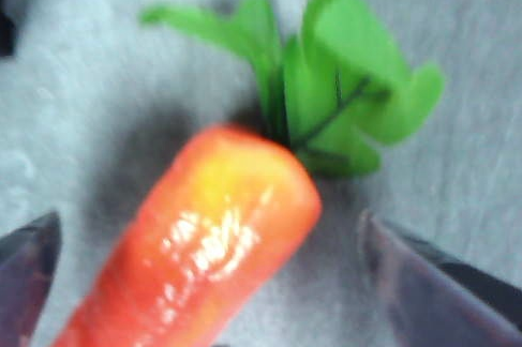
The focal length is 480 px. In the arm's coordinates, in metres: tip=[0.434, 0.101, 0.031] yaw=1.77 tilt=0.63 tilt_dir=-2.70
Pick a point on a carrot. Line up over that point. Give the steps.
Carrot: at (184, 268)
Where the gripper would land: (212, 224)
Error right in the image ≈ -0.004 m
Error up in the image ≈ -0.010 m
Image right, in the arm's axes = (cos(yaw), sin(yaw)) = (cos(1.77), sin(1.77)) = (-0.198, 0.980)
Image up, in the arm's axes = (-sin(yaw), cos(yaw)) = (-0.980, -0.198)
Move = error right · image right + error up · image up = -0.004 · (-0.198, 0.980) + (-0.010) · (-0.980, -0.198) = (0.011, -0.002) m
Target = tip + move = (0.434, 0.101) + (0.011, -0.002) = (0.445, 0.099) m
Length of the move = √(0.011² + (-0.002)²) = 0.011 m
Lined up to begin with (within 0.02 m)? 0.011 < 0.02, so yes
